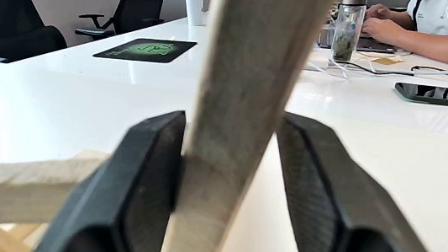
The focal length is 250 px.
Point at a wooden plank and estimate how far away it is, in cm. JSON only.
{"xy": [27, 192], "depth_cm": 8.4}
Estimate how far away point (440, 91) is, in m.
0.495
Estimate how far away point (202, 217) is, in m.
0.085
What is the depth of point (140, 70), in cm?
62.5
